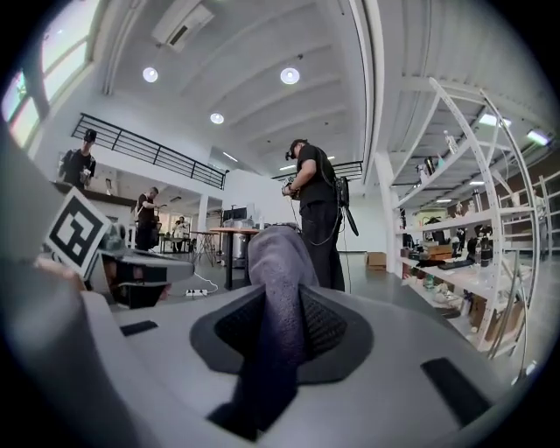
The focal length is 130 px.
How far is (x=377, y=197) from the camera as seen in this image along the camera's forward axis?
4821 millimetres

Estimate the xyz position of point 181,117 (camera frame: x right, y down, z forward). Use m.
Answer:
(-4.188, -4.314, 3.940)

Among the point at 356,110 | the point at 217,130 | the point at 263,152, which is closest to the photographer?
the point at 356,110

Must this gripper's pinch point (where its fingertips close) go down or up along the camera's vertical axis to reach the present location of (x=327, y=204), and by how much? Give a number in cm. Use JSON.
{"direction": "up", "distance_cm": 17.8}

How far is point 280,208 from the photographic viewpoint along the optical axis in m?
4.113

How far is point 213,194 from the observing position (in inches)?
211.96

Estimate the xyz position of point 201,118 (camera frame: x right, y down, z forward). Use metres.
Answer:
(-3.372, -4.319, 4.310)

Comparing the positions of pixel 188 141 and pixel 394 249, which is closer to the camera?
pixel 394 249

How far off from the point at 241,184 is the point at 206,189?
5.087ft

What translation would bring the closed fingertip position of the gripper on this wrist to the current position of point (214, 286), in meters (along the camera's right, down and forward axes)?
(-0.844, 0.810, 1.390)

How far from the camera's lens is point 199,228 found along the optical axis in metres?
4.843

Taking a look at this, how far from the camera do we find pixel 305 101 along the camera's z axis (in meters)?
3.900

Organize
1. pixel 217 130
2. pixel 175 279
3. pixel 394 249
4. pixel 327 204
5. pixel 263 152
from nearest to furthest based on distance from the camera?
pixel 175 279 < pixel 327 204 < pixel 394 249 < pixel 217 130 < pixel 263 152

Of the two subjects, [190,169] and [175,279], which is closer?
[175,279]

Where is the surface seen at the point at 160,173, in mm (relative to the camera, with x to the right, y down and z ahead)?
(-4179, -1603, 3512)

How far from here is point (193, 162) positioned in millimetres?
4598

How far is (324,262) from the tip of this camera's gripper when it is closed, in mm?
993

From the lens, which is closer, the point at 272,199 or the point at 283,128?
the point at 272,199

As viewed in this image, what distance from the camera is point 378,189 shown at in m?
4.049

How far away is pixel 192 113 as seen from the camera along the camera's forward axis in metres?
3.928

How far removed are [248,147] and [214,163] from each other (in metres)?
2.123

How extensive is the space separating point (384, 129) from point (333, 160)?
6.219 metres

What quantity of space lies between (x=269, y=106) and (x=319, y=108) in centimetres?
192.3

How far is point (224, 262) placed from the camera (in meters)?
2.724

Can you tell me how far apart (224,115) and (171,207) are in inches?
206.64

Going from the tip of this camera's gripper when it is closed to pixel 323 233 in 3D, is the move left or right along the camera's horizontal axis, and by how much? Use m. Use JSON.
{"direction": "right", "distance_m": 0.346}

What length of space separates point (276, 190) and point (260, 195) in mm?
660
